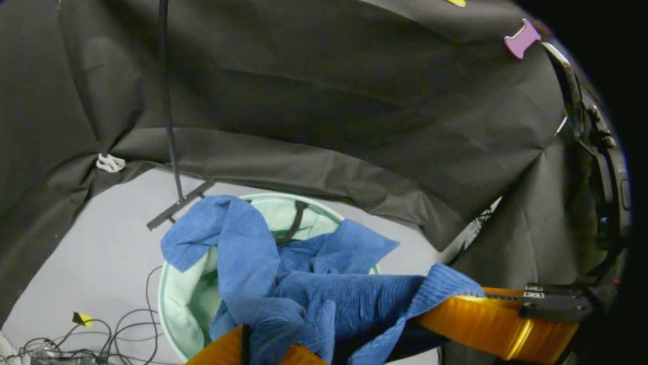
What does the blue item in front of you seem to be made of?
Ribbed fabric, like corduroy
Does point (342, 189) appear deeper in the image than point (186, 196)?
yep
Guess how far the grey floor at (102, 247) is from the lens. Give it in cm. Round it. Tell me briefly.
From where the picture was taken, the grey floor at (102, 247) is about 54 centimetres away.
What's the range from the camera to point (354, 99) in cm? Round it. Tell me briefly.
In camera coordinates, point (354, 99) has a depth of 67 centimetres.
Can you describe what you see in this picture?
Orange gripper fingers are at a blue ribbed cloth draped over a round pale green container, with black sheeting behind and tangled cables at the lower left.
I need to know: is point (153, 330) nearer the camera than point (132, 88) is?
yep
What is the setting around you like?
It is a light grey surface enclosed by wrinkled black sheeting.
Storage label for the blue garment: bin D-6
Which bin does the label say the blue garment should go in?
Bin D-6
